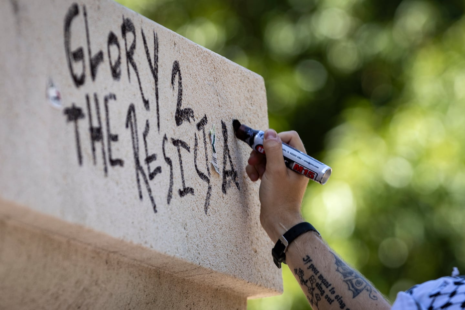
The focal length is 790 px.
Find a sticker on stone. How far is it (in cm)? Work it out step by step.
Location: (214, 149)
Endpoints: (213, 123), (218, 174)
Size in pixels = √((218 − 213)² + (174 − 123)²) = 51 px
Physical size ≈ 6.2 cm
Depth = focal length × physical size ÷ size in pixels = 790 × 6.2 ÷ 51 = 96.0 cm
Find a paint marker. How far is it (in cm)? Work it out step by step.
Location: (288, 154)
Endpoints: (232, 126), (328, 177)
Size in pixels = √((328 − 232)² + (177 − 126)²) = 109 px
Physical size ≈ 13.6 cm
Depth = focal length × physical size ÷ size in pixels = 790 × 13.6 ÷ 109 = 98.6 cm
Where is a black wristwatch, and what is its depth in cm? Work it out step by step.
Location: (287, 241)
Endpoints: (273, 260), (307, 222)
Size in pixels = √((307 − 273)² + (260 − 222)²) = 51 px
Physical size ≈ 6.3 cm
Depth = focal length × physical size ÷ size in pixels = 790 × 6.3 ÷ 51 = 97.6 cm
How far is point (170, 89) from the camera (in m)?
0.909
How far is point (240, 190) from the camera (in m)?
1.009
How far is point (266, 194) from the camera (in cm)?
99.1
